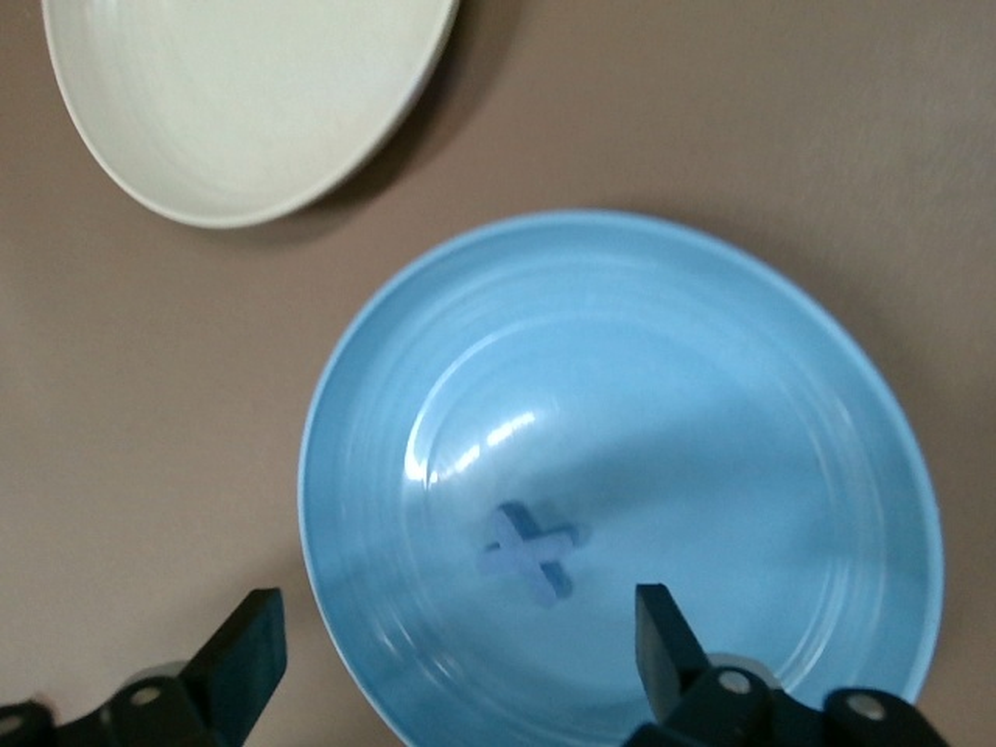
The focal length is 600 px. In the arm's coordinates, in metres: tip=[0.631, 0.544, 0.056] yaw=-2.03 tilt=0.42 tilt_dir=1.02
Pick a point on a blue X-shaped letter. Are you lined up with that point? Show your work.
Blue X-shaped letter: pixel (529, 554)
Spot straight below the gripper: (527, 536)
Offset right in the image ~ 0.001 m
Offset up in the image ~ -0.006 m
Image right, in the arm's axes = (cos(yaw), sin(yaw)) = (cos(-2.03), sin(-2.03)) = (-0.443, -0.896)
Image up, in the arm's axes = (-sin(yaw), cos(yaw)) = (0.896, -0.443)
Move = offset right * image right + offset up * image up = 0.001 * (-0.443, -0.896) + (-0.006) * (0.896, -0.443) = (-0.006, 0.002) m
New position = tip + move = (0.631, 0.544) + (-0.006, 0.002) = (0.625, 0.546) m
Length of the move = sqrt((-0.006)**2 + 0.002**2) = 0.006 m
Lined up (within 0.02 m)? 0.006 < 0.02, so yes
